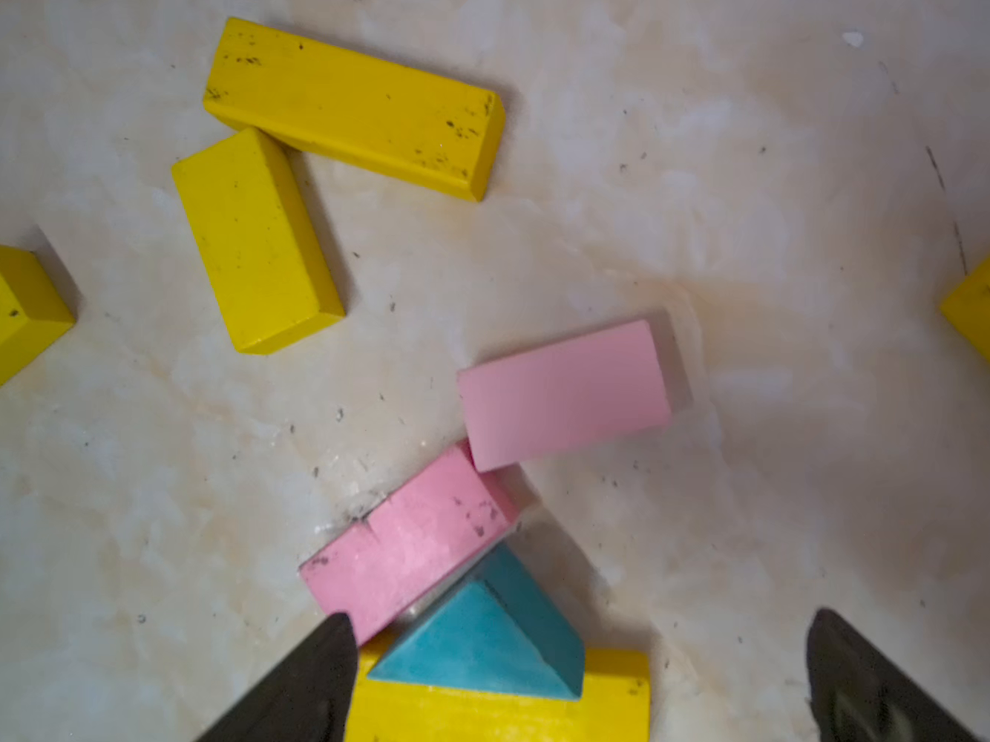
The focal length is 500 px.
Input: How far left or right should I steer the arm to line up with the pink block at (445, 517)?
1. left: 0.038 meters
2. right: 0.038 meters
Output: 1
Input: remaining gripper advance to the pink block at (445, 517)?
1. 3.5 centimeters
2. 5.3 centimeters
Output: 2
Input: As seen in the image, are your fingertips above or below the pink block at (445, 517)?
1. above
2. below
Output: 2
